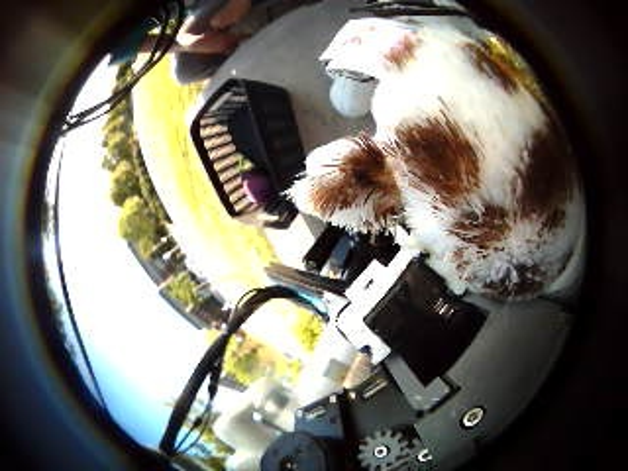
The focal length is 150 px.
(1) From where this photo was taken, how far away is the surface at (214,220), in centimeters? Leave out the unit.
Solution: 248.2
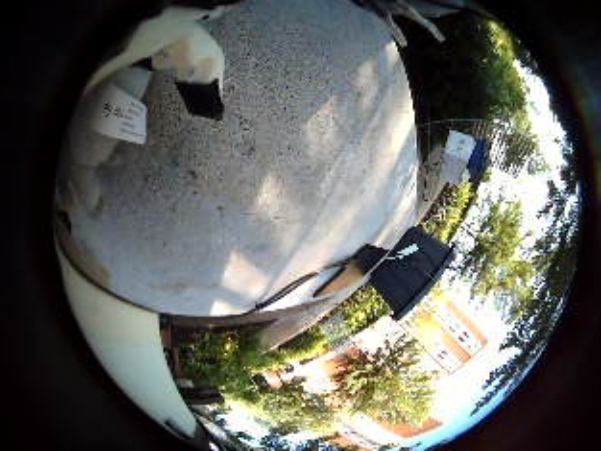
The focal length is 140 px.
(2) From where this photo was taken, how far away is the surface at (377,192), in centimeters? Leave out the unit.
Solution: 26.1
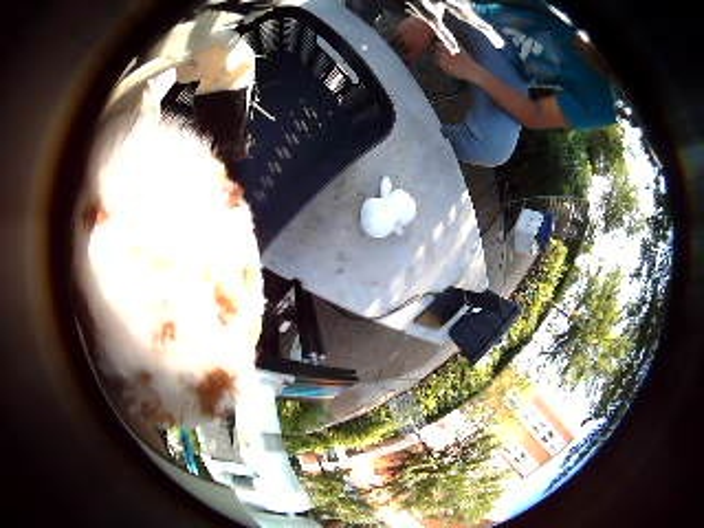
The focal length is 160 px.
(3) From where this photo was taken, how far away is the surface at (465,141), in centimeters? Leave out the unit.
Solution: 43.5
